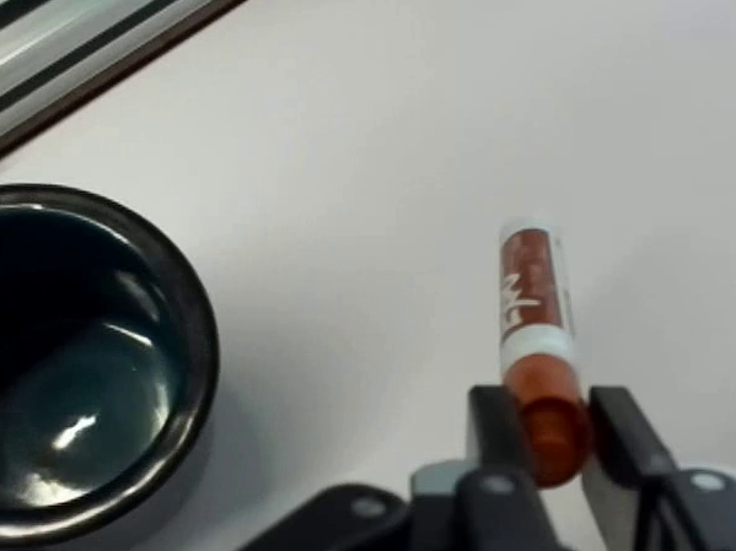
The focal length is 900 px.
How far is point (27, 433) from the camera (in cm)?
30.2
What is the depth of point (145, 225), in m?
0.26
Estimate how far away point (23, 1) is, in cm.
34.2
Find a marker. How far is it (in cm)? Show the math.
Location: (542, 384)
Edge pixels: (500, 359), (573, 347)
Apparent size = √((573 - 500)² + (359 - 347)²) = 74 px
Actual size ≈ 1.4 cm
Distance from the camera = focal length · actual size / apparent size = 900 · 1.4 / 74 = 17.0 cm
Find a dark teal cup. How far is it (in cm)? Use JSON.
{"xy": [17, 341], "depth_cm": 29.6}
